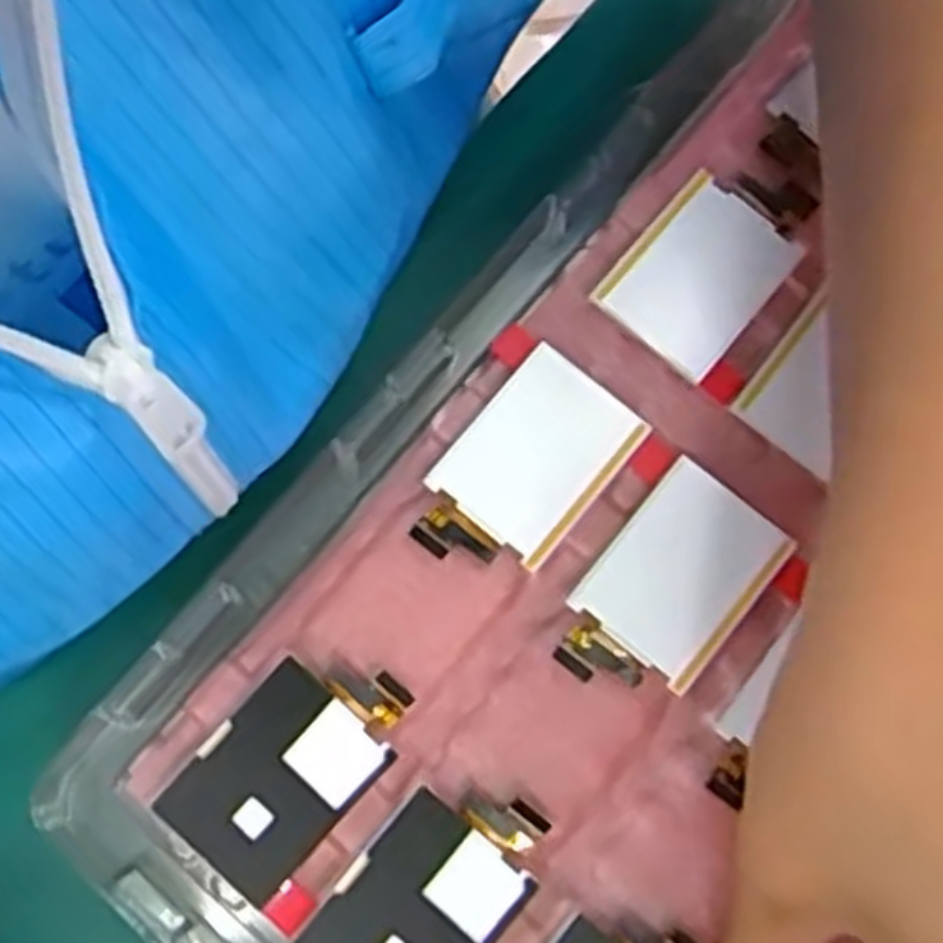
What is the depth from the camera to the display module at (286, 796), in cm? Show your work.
Edges: (346, 706), (206, 861)
True size across the line of sight: about 4.8 cm
Size in pixels = sqrt((346 - 206)^2 + (861 - 706)^2) = 209 px
Focal length: about 1130 px
Depth = focal length * true size / size in pixels = 1130 * 4.8 / 209 = 26.0 cm
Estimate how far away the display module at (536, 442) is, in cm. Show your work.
Edges: (598, 383), (477, 526)
True size across the line of sight: about 4.5 cm
Size in pixels = sqrt((598 - 477)^2 + (526 - 383)^2) = 187 px
Depth = focal length * true size / size in pixels = 1130 * 4.5 / 187 = 27.2 cm
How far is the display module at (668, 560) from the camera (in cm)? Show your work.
Edges: (740, 499), (622, 649)
True size across the line of sight: about 4.6 cm
Size in pixels = sqrt((740 - 622)^2 + (649 - 499)^2) = 191 px
Depth = focal length * true size / size in pixels = 1130 * 4.6 / 191 = 27.2 cm
